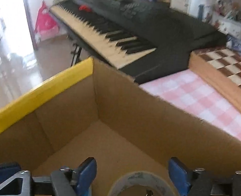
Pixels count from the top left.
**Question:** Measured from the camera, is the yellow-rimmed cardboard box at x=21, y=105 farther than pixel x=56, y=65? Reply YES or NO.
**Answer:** NO

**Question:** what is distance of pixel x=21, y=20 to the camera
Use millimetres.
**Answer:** Close to 2045 mm.

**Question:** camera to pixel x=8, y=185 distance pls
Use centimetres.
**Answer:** 6.9 cm or so.

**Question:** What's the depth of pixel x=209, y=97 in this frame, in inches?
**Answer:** 13.7 in.

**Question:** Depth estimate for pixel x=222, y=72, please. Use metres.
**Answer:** Estimated at 0.343 m.

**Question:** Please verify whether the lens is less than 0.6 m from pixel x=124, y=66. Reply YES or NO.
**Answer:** YES

